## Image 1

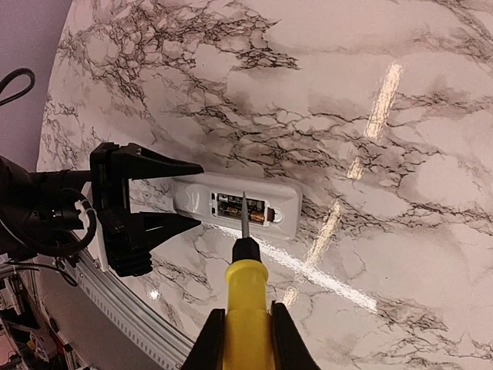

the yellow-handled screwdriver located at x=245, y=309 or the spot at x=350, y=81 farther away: spot at x=350, y=81
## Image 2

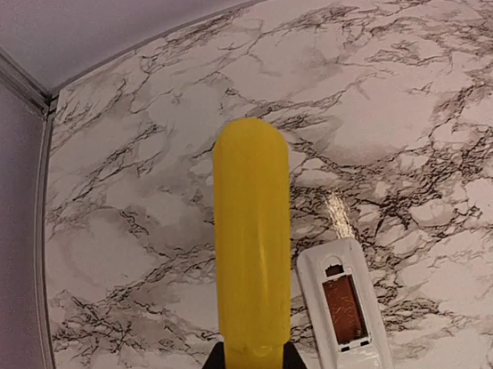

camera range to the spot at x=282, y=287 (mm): 66
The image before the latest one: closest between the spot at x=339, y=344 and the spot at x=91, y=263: spot at x=339, y=344
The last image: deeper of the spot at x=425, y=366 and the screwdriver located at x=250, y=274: spot at x=425, y=366
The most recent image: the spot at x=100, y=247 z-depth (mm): 269
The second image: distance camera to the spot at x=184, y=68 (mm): 334
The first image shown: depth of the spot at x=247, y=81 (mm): 258
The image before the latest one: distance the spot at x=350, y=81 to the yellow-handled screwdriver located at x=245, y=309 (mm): 208
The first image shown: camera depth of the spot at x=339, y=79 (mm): 217
